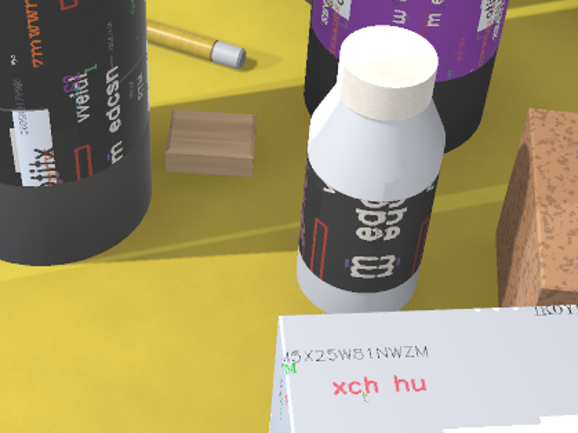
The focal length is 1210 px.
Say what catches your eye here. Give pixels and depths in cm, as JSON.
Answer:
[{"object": "block", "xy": [211, 142], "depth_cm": 46.7}, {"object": "bottle", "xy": [371, 174], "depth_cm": 37.6}]

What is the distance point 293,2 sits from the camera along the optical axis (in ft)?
1.815

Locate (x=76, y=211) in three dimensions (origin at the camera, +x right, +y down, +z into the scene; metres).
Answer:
(-0.073, -0.002, 0.420)

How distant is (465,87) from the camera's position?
467 mm

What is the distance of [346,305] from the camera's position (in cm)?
42.1

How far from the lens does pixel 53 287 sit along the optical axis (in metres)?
0.429

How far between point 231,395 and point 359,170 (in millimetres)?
88

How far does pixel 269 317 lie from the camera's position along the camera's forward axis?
1.395 ft

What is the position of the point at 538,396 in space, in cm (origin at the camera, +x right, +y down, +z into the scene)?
(6.6, 4.7, 31.7)

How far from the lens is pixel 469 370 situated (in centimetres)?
32.2

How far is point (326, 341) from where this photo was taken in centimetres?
32.6

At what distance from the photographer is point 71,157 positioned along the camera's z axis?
402 mm
